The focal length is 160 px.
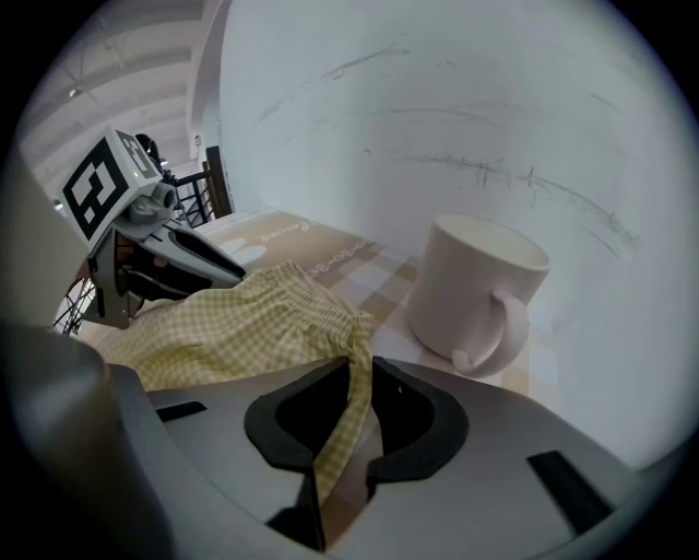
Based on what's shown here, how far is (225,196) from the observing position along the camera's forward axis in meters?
1.56

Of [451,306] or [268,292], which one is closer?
[451,306]

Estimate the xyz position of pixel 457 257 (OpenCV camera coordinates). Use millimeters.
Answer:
(54, -11, 80)

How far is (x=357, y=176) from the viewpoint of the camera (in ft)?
0.78

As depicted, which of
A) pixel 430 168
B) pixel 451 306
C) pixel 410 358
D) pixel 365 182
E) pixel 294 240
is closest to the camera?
pixel 451 306

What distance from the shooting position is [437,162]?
157mm

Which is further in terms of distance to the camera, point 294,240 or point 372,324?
point 294,240

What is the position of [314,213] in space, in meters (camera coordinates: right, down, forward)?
(-0.093, -0.144, 0.351)

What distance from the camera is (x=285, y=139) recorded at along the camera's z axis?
11.82 inches

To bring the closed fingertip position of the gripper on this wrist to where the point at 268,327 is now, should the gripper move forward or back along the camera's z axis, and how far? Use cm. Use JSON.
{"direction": "forward", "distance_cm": 2.0}

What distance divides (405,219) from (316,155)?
0.705 ft

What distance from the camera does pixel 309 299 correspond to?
149 mm

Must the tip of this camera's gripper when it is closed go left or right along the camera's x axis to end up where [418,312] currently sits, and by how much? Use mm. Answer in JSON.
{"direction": "right", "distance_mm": 56}

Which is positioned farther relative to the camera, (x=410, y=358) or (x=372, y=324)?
(x=372, y=324)

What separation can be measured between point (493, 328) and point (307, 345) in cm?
12.6

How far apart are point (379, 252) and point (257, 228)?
0.956 feet

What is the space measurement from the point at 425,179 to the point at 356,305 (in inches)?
6.71

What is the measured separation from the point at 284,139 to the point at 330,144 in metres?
0.17

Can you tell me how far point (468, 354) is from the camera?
0.09 metres

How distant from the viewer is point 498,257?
63 mm

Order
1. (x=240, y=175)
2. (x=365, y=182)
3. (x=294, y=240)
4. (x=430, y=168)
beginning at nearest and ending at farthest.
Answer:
(x=430, y=168), (x=365, y=182), (x=294, y=240), (x=240, y=175)

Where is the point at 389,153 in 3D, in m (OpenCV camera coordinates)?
(0.045, -0.165, 0.187)

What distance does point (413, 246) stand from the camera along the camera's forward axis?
230mm

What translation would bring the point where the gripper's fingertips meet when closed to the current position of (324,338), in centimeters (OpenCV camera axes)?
(-1.7, -0.6, 1.5)

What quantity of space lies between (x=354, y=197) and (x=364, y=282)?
15.7 cm

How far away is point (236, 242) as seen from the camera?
0.28 metres

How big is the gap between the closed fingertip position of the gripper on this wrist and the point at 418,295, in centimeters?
7.1
